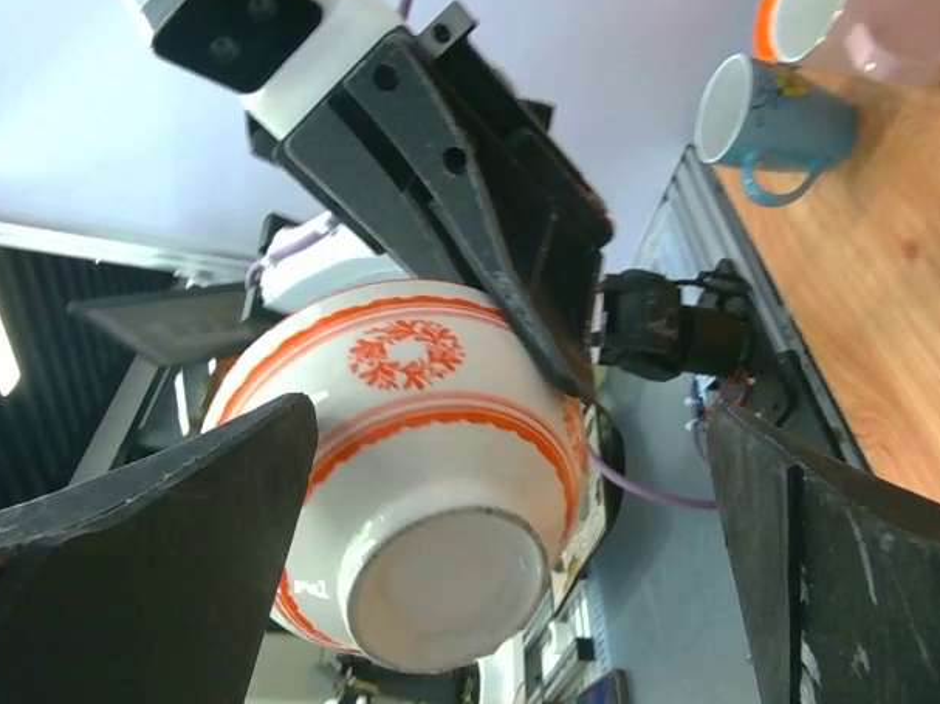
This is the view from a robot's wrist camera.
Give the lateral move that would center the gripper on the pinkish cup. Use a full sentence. The left-right offset of the pinkish cup with respect to the end effector is 207mm right.
